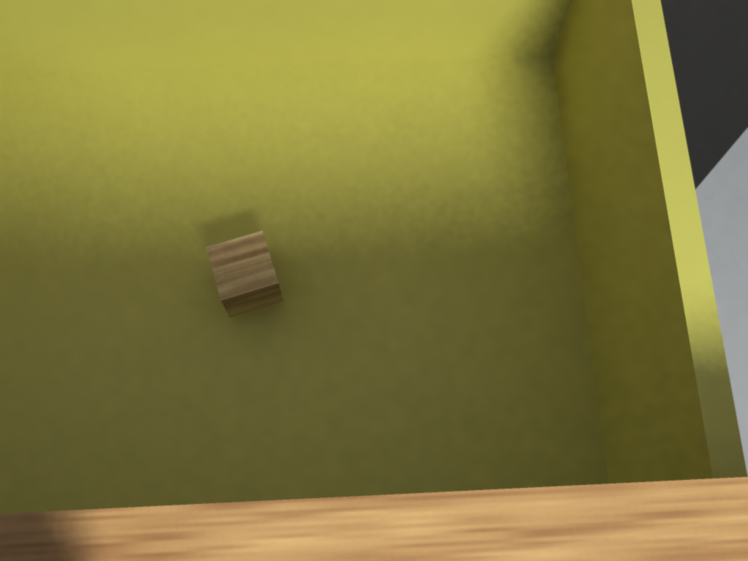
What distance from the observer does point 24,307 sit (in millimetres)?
302

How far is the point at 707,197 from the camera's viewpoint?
1.606 meters

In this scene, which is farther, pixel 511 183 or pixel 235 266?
pixel 511 183

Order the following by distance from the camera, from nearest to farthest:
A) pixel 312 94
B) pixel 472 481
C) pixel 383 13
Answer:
pixel 472 481 < pixel 383 13 < pixel 312 94

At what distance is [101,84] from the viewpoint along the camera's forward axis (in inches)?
13.01

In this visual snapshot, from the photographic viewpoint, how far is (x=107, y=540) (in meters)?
0.161

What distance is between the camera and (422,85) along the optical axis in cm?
33.2

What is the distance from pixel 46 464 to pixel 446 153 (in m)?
0.174

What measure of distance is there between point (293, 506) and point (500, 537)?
0.039 m

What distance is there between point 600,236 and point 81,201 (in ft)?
0.592

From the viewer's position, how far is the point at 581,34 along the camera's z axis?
0.295 metres

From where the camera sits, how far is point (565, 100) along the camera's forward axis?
1.049 feet

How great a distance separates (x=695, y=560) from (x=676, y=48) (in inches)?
23.55

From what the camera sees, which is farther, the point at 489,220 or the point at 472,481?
the point at 489,220

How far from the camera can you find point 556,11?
1.017 ft

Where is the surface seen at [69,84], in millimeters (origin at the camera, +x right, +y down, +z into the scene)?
(-114, -73, 330)

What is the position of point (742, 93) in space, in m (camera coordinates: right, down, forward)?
(0.296, -0.151, 0.709)
